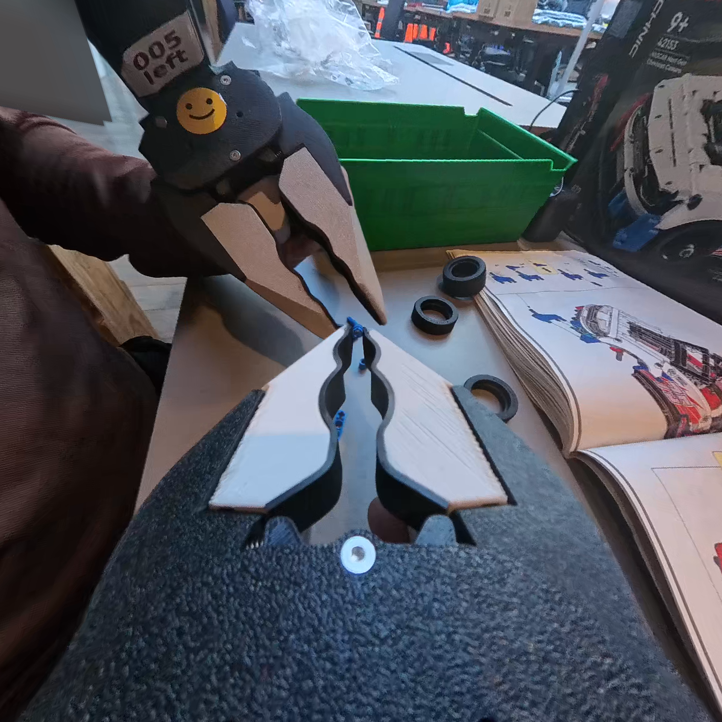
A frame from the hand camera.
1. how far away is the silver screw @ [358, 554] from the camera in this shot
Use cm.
5.4cm
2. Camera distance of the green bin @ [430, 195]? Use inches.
12.7in
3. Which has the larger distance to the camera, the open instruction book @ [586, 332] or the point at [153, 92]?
The open instruction book @ [586, 332]
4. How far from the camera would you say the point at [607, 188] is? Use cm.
38.1cm
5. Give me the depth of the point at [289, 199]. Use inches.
6.3in
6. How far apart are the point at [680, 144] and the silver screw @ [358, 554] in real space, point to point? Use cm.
48.5cm
